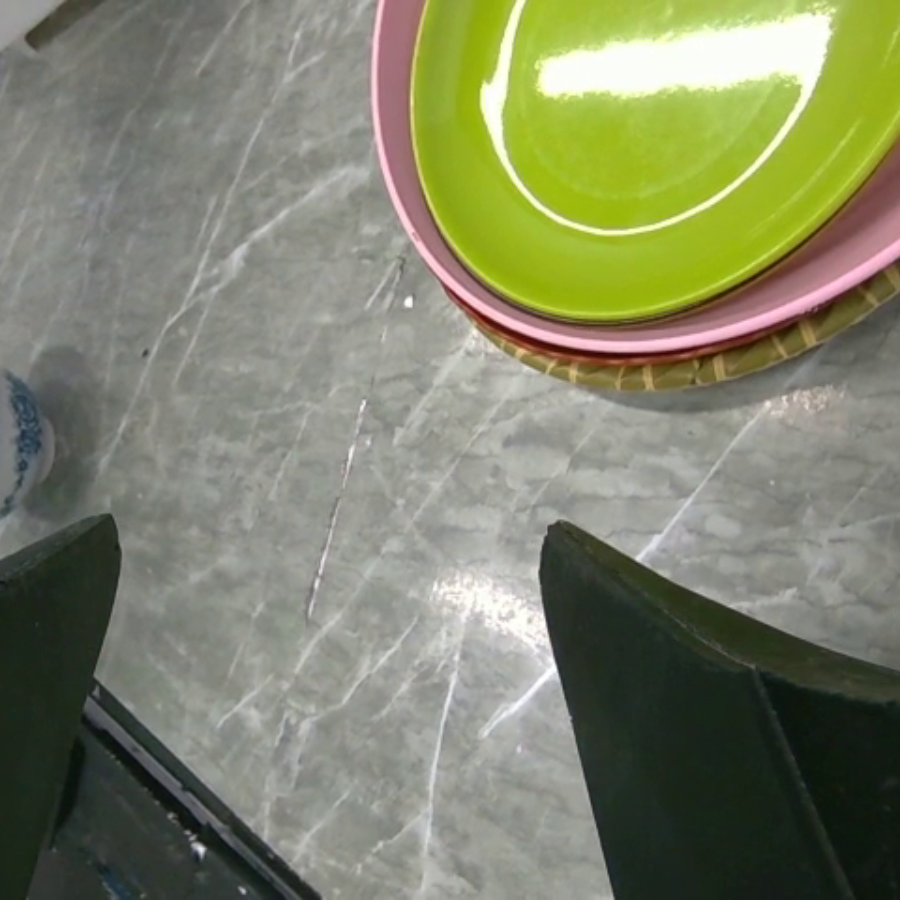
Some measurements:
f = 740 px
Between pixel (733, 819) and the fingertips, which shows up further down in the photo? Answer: pixel (733, 819)
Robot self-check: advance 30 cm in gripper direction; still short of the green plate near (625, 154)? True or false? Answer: false
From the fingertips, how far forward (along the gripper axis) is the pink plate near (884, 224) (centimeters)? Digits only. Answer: 6.4
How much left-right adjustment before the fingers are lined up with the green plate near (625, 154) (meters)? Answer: right by 0.084
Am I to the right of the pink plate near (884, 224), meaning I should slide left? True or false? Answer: false
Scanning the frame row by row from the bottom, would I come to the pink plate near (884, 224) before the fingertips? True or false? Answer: false
